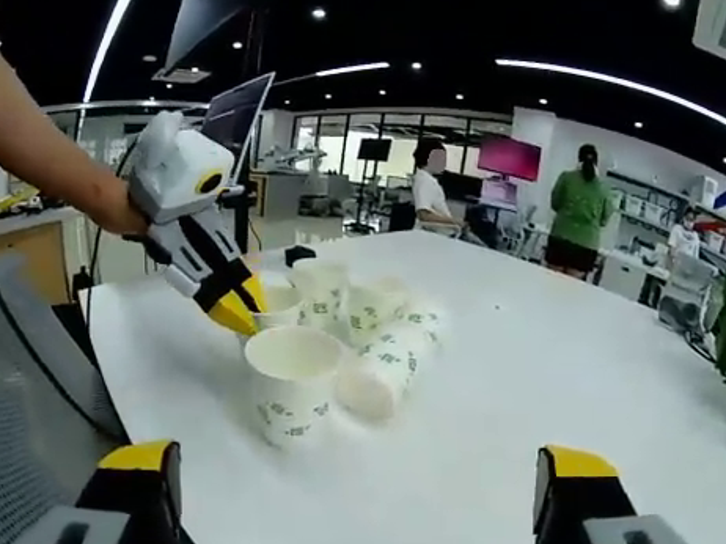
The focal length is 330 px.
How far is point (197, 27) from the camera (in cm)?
50.1
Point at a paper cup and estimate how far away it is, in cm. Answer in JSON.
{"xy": [374, 381], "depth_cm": 27.3}
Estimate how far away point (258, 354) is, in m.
0.245
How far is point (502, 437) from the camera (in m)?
0.280
